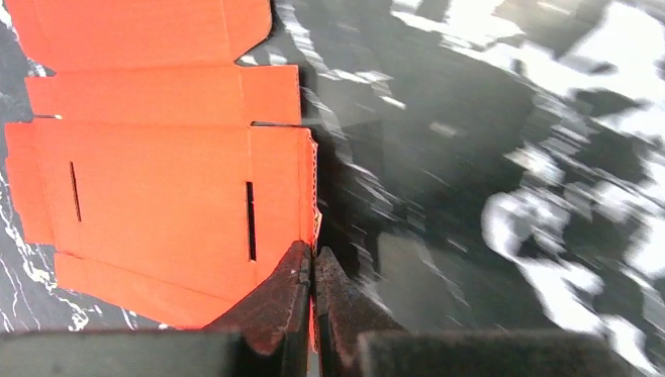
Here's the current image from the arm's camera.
Prompt: Estimate the distance between the camera and the spot at column 359, row 39.
(A) 14 cm (B) 7 cm
Response: A

Prompt: Estimate the camera's range to the spot at column 13, row 281.
(A) 33 cm (B) 7 cm (C) 15 cm
Response: A

Prompt: Which object lies further away from the lens, the spot at column 592, row 167 or the spot at column 298, row 220?
(A) the spot at column 298, row 220 (B) the spot at column 592, row 167
Response: A

Prompt: Give an estimate of the distance between the spot at column 298, row 220 and the spot at column 656, row 33.
(A) 3 cm (B) 1 cm (C) 12 cm (D) 6 cm
Response: C

